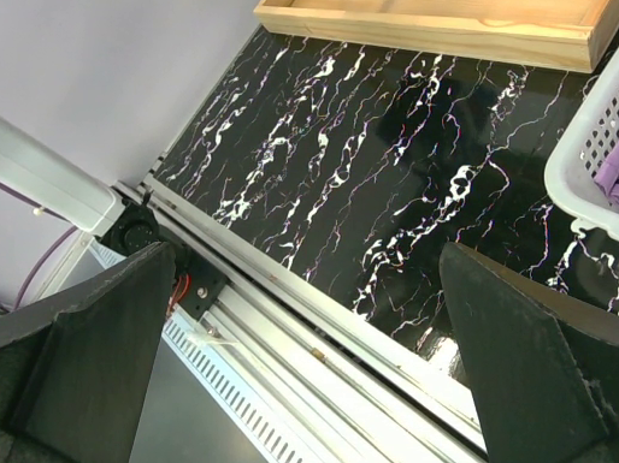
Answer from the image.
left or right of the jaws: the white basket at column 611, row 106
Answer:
right
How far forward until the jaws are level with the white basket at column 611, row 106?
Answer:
20.2cm
